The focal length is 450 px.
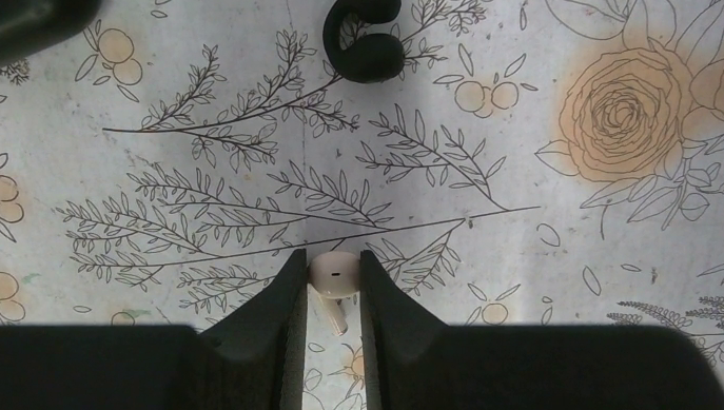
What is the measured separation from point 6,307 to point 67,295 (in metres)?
0.023

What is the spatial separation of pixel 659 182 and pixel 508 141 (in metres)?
0.052

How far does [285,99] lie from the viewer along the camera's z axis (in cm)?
13.5

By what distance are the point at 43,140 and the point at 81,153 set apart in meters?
0.012

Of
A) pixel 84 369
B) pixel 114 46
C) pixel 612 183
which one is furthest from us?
pixel 612 183

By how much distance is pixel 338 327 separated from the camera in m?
0.160

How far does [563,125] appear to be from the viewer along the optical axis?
141 mm

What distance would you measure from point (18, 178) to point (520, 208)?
16.2 centimetres

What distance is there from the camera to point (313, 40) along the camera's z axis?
0.130 meters

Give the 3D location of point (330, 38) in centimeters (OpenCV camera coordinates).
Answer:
(-0.9, -4.6, 12.5)

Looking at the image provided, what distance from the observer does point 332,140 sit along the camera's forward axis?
13.9 centimetres

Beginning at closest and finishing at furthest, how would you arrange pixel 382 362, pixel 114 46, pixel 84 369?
pixel 84 369, pixel 382 362, pixel 114 46

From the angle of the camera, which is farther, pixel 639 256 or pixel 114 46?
pixel 639 256

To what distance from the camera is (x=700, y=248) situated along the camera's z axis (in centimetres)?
15.7

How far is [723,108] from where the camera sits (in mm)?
141

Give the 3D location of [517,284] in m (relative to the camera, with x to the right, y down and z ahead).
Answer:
(0.054, 0.027, 0.159)

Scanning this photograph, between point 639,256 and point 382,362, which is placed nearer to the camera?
point 382,362

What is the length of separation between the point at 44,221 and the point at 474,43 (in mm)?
148

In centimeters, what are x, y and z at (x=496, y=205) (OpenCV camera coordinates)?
(4.4, 0.0, 14.9)

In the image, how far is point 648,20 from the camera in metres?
0.132

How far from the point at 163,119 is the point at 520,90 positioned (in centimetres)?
10.8

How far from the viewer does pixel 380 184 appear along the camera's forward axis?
0.145 meters

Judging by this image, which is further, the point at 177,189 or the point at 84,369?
the point at 177,189
